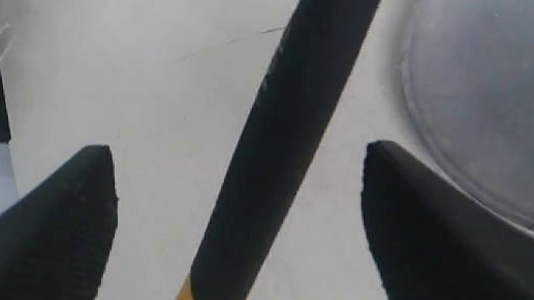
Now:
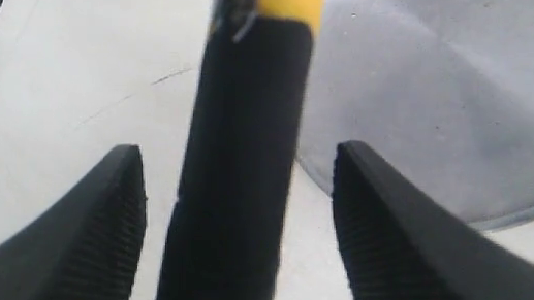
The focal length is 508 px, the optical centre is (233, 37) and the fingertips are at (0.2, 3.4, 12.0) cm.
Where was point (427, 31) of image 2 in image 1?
out of view
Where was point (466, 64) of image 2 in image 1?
out of view
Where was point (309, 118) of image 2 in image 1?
[440, 96]
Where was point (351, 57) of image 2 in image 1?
[501, 42]
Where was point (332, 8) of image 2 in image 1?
out of view
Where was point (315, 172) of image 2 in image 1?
[439, 154]
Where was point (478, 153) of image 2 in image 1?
out of view
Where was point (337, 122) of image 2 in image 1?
[474, 108]
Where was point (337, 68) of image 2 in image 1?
[480, 54]
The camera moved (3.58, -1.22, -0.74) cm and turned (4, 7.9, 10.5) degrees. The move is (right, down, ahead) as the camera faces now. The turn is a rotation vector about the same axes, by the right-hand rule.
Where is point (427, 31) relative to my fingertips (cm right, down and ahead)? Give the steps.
In image 1: out of view, so can't triangulate
Depth by eye ≈ 28.9 cm
Right of the camera = (x − centre x) × depth / focal length = (427 − 233) × 28.9 / 508 = 11.0 cm
Down from the camera = (y − centre y) × depth / focal length = (31 − 37) × 28.9 / 508 = -0.3 cm
Offset = (right, down, depth) − fingertips = (11.0, -0.3, 28.9) − (0.2, 3.4, 12.0) = (10.8, -3.7, 16.9) cm
Is that point where the fingertips would close? no
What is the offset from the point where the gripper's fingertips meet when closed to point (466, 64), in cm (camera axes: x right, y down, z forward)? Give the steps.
In image 1: out of view, so can't triangulate
Depth by eye ≈ 26.9 cm
Right of the camera = (x − centre x) × depth / focal length = (466 − 233) × 26.9 / 508 = 12.3 cm
Down from the camera = (y − centre y) × depth / focal length = (64 − 37) × 26.9 / 508 = 1.4 cm
Offset = (right, down, depth) − fingertips = (12.3, 1.4, 26.9) − (0.2, 3.4, 12.0) = (12.1, -2.0, 14.9) cm
Is that point where the fingertips would close? no
